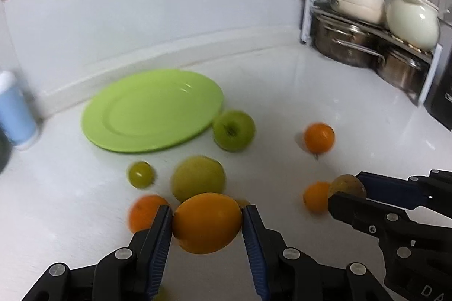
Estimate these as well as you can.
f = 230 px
Question: Not the length, the width: how wide is the green apple? (in centimeters) Just the number.
Answer: 4.8

Question: The large orange fruit near (207, 223) or the green plate, farther from camera?
Answer: green plate

Question: How do the yellow-green pear and the small green fruit near (140, 174) compare, which is closer to the camera?
Answer: yellow-green pear

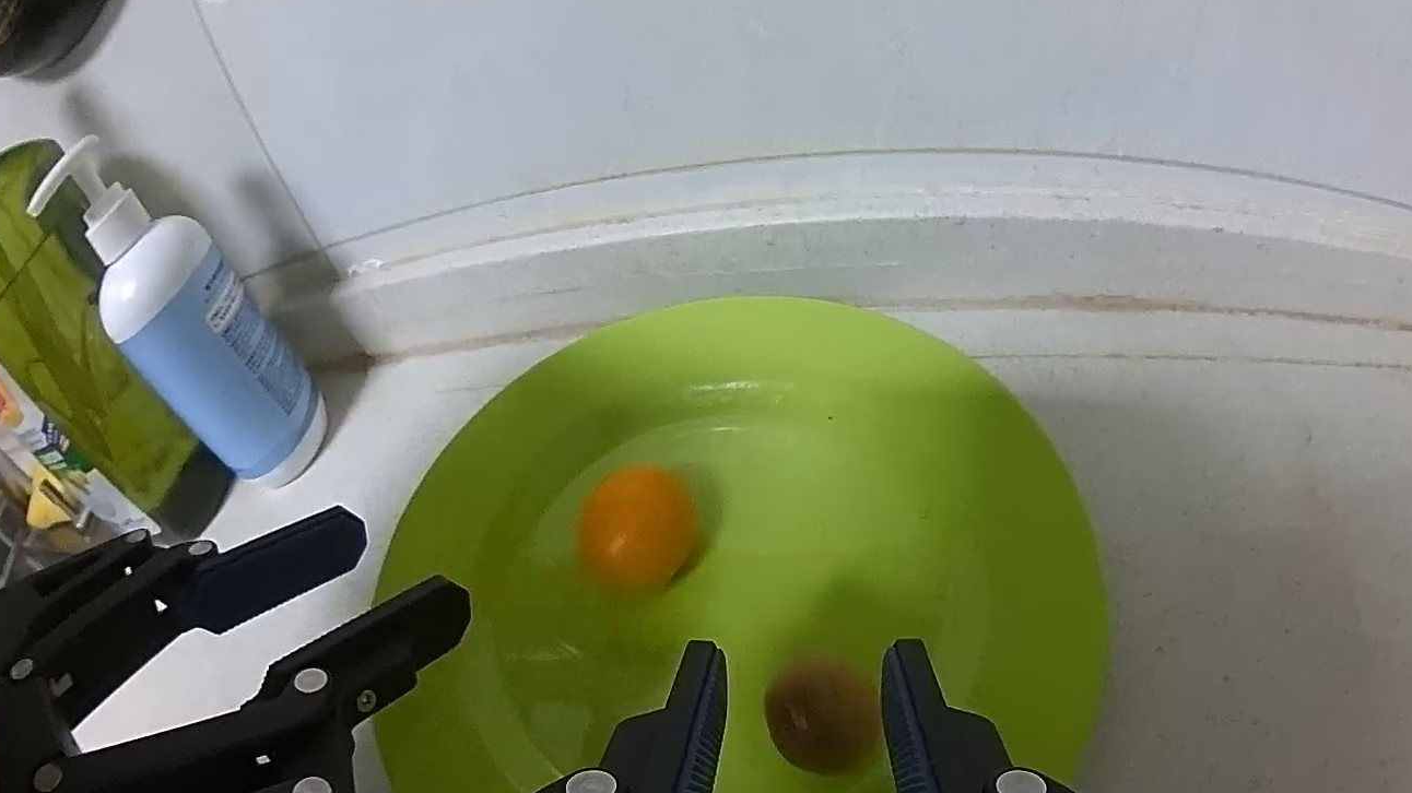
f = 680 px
Question: Not the length, the width: how wide is the orange? (in centimeters) Just the number.
Answer: 3.5

Question: The green plate or the brown kiwi, farther from camera?
Answer: green plate

